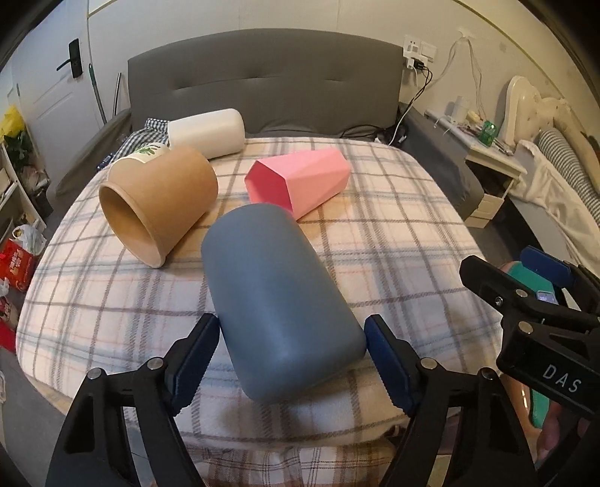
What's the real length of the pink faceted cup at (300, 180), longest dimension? It comes to about 10.5 cm.
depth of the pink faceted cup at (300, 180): I'd estimate 17.7 cm.
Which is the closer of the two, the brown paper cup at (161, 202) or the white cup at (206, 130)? The brown paper cup.
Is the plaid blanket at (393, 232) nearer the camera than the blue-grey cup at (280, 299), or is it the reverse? It looks like the blue-grey cup is nearer.
